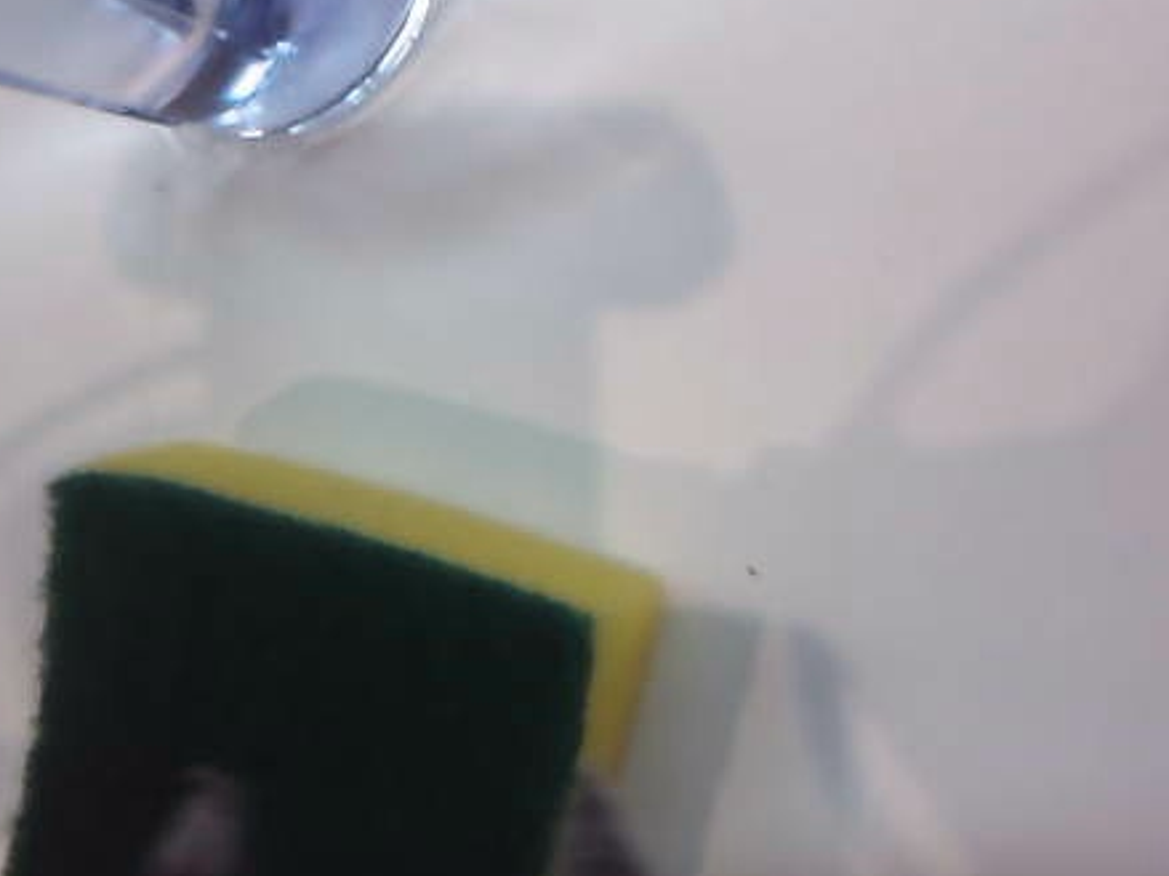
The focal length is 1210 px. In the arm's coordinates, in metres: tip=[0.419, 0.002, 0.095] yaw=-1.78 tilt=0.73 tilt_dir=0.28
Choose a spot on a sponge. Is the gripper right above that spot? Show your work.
Sponge: pixel (328, 722)
Where the gripper would land: (564, 701)
Offset right in the picture ≈ -0.028 m
Offset up in the picture ≈ -0.005 m
Picture right, in the arm's axes = (cos(yaw), sin(yaw)) = (cos(-1.78), sin(-1.78)) = (-0.208, -0.978)
Picture up, in the arm's axes = (-sin(yaw), cos(yaw)) = (0.978, -0.208)
Move = offset right × picture right + offset up × picture up = -0.028 × (-0.208, -0.978) + (-0.005) × (0.978, -0.208) = (0.001, 0.028) m
Goal = tip + move = (0.419, 0.002) + (0.001, 0.028) = (0.420, 0.030) m
Distance to move = √(0.001² + 0.028²) = 0.028 m
Lined up (within 0.02 m)? 0.028 ≥ 0.02, so no
